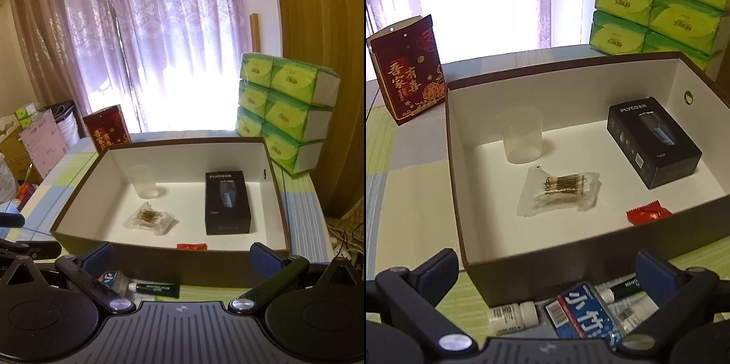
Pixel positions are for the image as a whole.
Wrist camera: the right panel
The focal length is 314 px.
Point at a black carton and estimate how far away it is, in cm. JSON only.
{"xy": [653, 142], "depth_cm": 39.2}
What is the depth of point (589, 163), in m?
0.430
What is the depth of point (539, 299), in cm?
30.6
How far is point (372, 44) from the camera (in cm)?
35.6
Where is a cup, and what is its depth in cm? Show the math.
Pixel: (523, 139)
Edge pixels: (517, 106), (529, 162)
Size in pixels = √((529 − 517)² + (162 − 106)²) = 57 px
Real size ≈ 7.8 cm
Distance = focal length × real size / size in pixels = 314 × 7.8 / 57 = 43.0 cm
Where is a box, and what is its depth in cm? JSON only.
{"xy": [676, 236], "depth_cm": 27.8}
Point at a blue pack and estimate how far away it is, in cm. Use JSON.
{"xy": [584, 314], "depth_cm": 26.2}
